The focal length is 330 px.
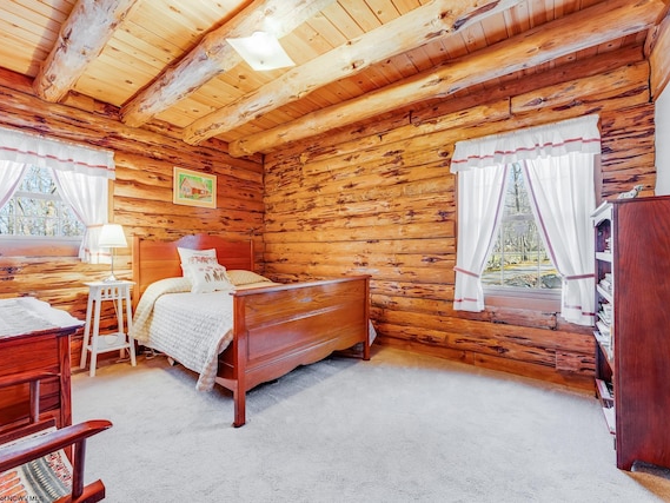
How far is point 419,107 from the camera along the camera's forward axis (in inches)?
130

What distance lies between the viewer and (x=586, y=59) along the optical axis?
2465 mm

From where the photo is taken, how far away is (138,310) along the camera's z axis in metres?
3.39

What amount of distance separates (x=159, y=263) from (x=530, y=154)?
3.81 meters

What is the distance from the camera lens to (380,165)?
3612 millimetres

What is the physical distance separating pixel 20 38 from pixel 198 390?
2809 mm

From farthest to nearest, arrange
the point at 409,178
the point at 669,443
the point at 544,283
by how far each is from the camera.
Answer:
the point at 409,178 > the point at 544,283 > the point at 669,443

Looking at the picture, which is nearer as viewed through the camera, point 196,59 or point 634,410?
point 634,410

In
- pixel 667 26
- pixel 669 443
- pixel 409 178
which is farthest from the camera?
pixel 409 178

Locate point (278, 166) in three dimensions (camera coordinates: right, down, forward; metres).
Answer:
(-0.80, -1.21, 4.67)

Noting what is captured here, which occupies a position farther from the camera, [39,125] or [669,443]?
[39,125]

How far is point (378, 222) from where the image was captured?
3.63 metres

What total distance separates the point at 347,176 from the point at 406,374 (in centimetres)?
229

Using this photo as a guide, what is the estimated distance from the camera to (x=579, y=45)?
206 centimetres

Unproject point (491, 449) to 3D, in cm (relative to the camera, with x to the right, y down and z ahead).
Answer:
(87, 110, 178)

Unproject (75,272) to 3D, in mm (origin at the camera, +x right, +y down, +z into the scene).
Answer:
(-2473, 202, 3191)

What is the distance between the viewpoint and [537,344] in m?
2.72

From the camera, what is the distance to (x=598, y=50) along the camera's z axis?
236cm

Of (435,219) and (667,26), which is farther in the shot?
(435,219)

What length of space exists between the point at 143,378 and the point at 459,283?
2.93 meters

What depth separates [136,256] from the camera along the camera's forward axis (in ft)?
11.4

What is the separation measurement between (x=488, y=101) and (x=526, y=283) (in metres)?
1.68

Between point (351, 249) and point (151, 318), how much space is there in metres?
2.21
